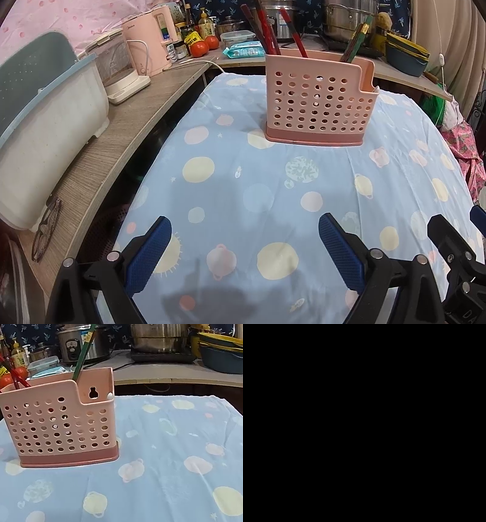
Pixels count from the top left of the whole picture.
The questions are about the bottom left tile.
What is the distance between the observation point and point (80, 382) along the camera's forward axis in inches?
13.09

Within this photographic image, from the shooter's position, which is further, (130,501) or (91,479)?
(91,479)

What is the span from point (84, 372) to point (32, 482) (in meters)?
0.203

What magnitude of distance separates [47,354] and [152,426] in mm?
906

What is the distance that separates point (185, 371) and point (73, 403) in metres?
0.559

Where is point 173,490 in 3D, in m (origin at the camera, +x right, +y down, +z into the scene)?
(0.074, 0.092, 0.265)

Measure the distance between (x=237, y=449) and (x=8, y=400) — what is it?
1.350 ft

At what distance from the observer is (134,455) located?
13.38 inches

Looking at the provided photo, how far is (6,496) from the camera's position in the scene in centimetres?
27.4

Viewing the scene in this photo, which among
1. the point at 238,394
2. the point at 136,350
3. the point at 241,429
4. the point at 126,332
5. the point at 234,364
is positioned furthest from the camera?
the point at 126,332

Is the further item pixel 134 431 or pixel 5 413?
pixel 134 431

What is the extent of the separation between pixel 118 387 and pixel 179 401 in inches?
8.89

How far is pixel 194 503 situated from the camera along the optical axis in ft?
0.790

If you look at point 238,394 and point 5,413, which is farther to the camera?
point 238,394

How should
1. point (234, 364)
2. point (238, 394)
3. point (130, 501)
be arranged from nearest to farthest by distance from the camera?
point (130, 501)
point (234, 364)
point (238, 394)

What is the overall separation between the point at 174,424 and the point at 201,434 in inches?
2.53

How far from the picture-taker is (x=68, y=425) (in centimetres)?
30.4

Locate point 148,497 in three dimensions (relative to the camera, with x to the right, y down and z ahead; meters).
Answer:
(0.038, 0.100, 0.256)

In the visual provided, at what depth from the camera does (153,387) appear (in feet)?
2.244

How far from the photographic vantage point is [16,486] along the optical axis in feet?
0.959

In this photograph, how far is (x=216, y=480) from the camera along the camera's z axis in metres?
0.275

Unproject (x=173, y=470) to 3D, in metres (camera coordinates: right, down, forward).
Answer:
(0.082, 0.071, 0.299)

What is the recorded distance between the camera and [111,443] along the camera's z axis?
1.076 feet
